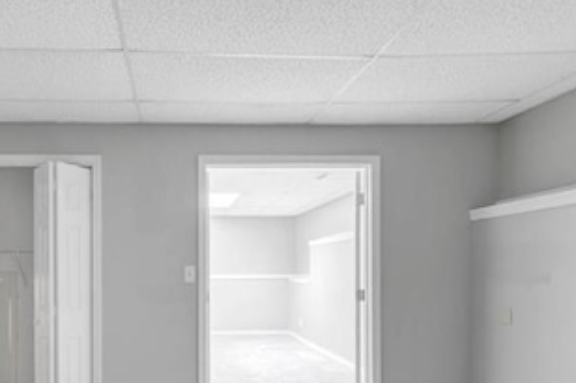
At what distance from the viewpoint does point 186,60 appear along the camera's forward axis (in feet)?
10.3

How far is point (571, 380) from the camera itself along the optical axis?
3.58 meters

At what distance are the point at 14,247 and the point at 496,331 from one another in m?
3.61

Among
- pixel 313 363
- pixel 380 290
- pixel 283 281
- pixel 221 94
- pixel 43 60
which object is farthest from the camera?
pixel 283 281

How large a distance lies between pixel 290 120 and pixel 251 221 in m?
7.55

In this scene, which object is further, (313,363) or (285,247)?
(285,247)

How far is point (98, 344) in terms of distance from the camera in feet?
13.8

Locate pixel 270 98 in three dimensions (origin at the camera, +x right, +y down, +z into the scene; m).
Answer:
(-0.12, -0.54, 3.85)

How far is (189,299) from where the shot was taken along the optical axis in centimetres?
438

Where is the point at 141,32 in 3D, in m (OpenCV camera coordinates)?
(-0.64, -0.68, 2.76)

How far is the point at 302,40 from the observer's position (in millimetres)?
2943

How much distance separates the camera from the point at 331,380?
6.84 m

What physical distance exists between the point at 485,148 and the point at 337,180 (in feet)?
9.35

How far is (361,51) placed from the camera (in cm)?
314

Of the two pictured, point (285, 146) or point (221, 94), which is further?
point (285, 146)

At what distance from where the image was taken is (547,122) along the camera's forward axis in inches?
166

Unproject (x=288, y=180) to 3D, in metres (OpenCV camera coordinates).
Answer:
(-0.01, -0.12, 7.47)

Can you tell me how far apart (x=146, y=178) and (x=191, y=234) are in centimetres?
50

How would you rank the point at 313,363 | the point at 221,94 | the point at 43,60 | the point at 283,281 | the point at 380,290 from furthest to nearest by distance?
the point at 283,281 → the point at 313,363 → the point at 380,290 → the point at 221,94 → the point at 43,60

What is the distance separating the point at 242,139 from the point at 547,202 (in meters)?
1.97

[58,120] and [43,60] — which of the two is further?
[58,120]

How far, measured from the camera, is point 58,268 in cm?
403

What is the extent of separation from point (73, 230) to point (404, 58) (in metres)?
2.37
